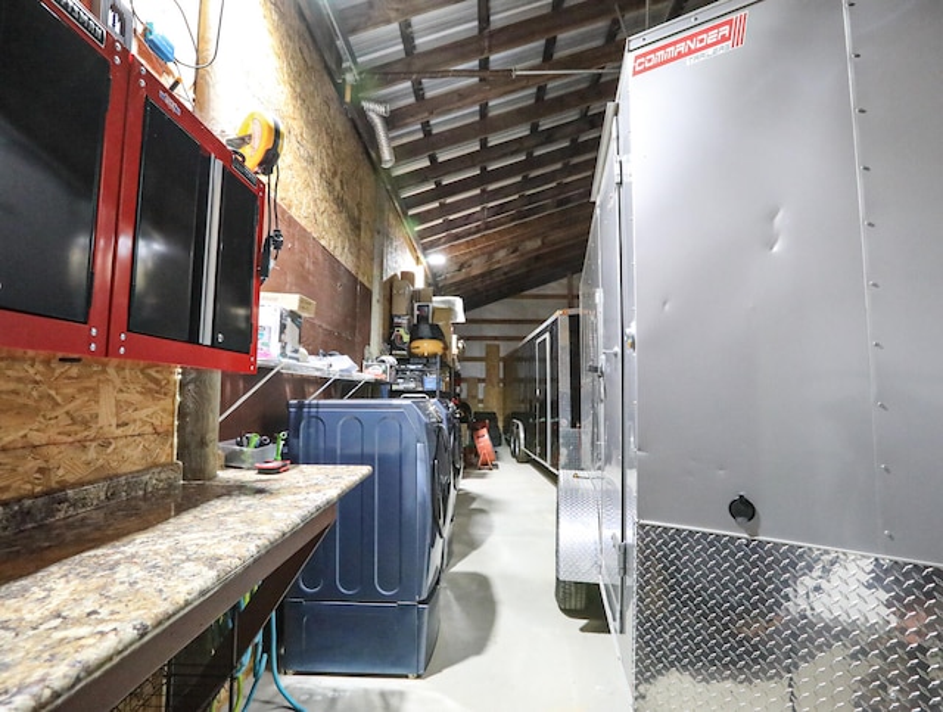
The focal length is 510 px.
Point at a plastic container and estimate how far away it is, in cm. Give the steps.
Location: (246, 454)
Edges: (223, 453), (274, 456)
Apparent span = sqrt((274 - 223)^2 + (456 - 453)^2) = 51 px
Physical span: about 22.5 cm
Depth = focal length * physical span / apparent span = 510 * 22.5 / 51 = 225.0 cm
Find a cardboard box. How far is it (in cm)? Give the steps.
Location: (289, 302)
Edges: (260, 295), (314, 307)
Apparent span = sqrt((314 - 260)^2 + (307 - 295)^2) = 55 px
Physical span: about 26.4 cm
Depth = focal length * physical span / apparent span = 510 * 26.4 / 55 = 244.8 cm
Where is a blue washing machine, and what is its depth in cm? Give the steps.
Location: (373, 538)
Edges: (358, 671), (388, 400)
Apparent span = sqrt((388 - 358)^2 + (671 - 400)^2) = 273 px
Physical span: about 131.5 cm
Depth = focal length * physical span / apparent span = 510 * 131.5 / 273 = 245.7 cm
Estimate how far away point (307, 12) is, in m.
3.270
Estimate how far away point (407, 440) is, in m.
2.517
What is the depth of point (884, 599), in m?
1.497
